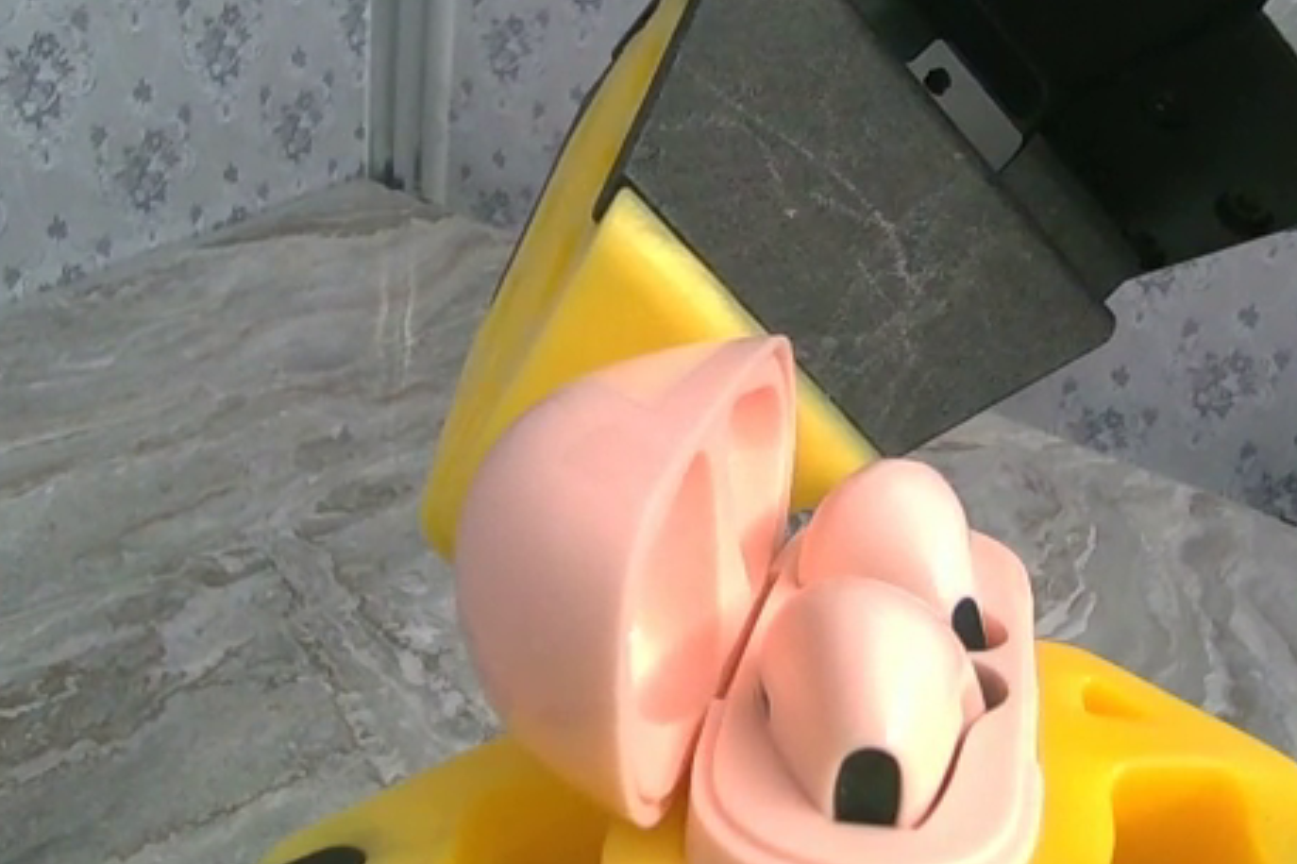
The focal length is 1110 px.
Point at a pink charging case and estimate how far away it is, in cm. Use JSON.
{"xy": [638, 596], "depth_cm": 5.9}
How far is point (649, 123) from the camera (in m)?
0.098
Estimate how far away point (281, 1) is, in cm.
69.4
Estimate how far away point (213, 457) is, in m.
0.480
